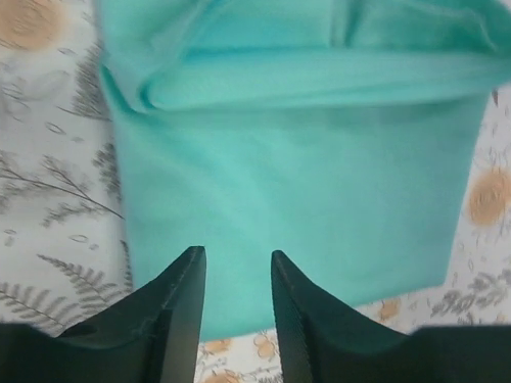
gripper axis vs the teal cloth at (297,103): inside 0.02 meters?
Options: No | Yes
No
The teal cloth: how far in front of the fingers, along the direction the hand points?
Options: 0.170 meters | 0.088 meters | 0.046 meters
0.088 meters
